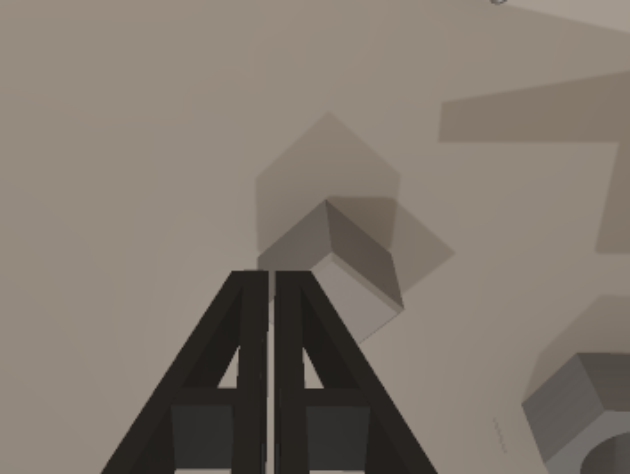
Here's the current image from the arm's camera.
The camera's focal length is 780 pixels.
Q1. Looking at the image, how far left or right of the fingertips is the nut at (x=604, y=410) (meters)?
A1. right 0.067

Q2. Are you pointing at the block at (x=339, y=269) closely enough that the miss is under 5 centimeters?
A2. Yes

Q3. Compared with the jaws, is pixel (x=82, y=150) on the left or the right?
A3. left

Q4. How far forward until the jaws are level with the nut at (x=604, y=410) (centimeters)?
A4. 3.6

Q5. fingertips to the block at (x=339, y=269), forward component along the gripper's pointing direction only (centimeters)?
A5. 3.1

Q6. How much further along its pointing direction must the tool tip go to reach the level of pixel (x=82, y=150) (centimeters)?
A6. 4.9

